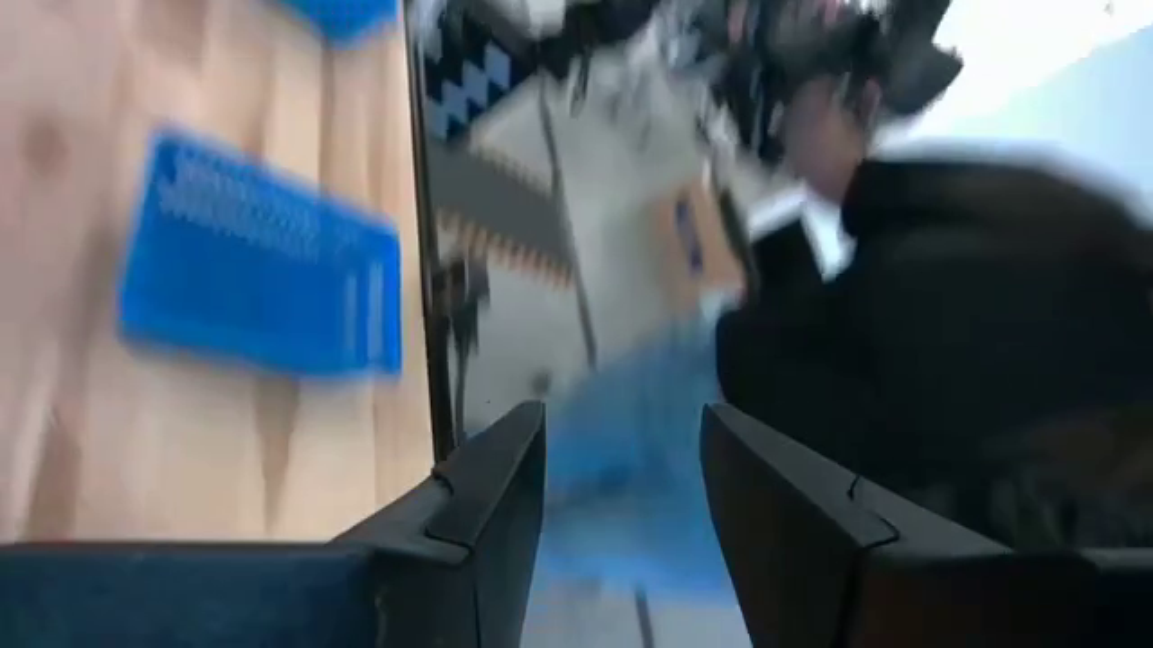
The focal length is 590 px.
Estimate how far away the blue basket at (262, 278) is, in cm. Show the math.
True size ≈ 11.8 cm
Edges: (252, 363), (293, 182)
Apparent size = √((293 - 252)² + (363 - 182)²) = 186 px
Depth = focal length · true size / apparent size = 590 · 11.8 / 186 = 37.4 cm
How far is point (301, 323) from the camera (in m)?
0.391
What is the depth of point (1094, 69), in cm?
181.3
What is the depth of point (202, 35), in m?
0.410
